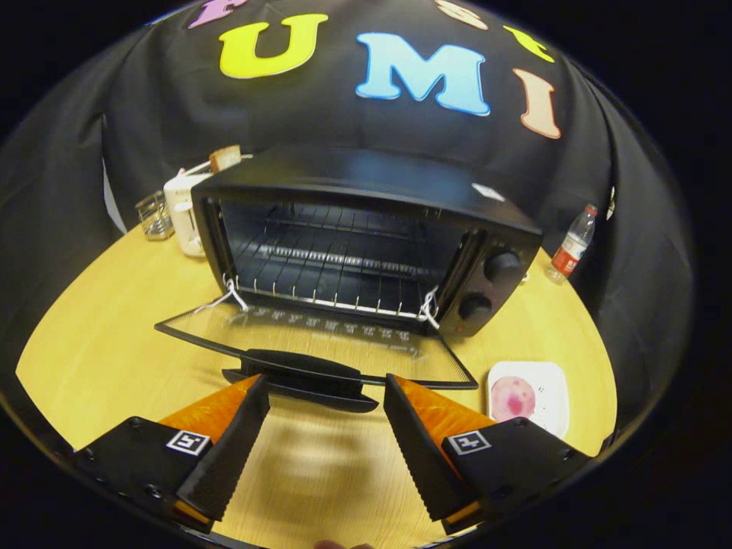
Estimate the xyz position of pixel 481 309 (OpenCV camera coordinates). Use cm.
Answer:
(12.0, 4.0, 23.0)

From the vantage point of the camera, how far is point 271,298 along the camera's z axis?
27.2 cm

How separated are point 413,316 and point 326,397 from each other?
16.0 centimetres

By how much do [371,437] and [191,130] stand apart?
2.781 ft

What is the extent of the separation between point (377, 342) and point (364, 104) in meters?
0.59

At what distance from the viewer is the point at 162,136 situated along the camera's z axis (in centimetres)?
41.3

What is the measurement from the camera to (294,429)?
0.18m

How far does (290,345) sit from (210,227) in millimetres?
175

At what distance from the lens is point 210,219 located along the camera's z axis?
0.647ft

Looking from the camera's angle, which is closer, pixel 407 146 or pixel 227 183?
pixel 227 183

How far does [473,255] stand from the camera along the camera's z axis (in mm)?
206

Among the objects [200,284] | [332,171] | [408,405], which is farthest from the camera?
[200,284]

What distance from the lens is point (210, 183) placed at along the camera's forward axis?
0.18m

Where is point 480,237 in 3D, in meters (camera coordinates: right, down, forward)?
(0.100, -0.036, 0.193)

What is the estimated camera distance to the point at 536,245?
0.19 metres

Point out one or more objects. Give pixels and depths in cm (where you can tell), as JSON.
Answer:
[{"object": "small wire holder", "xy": [154, 216]}, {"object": "wooden table", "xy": [97, 344]}, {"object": "toaster oven", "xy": [364, 229]}, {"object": "food", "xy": [512, 396], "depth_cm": 22.7}, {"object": "white appliance", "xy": [184, 213], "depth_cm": 28.8}, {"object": "wire rack", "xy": [333, 283]}]

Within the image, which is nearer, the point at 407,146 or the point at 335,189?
the point at 335,189

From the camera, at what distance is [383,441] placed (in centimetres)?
18.2
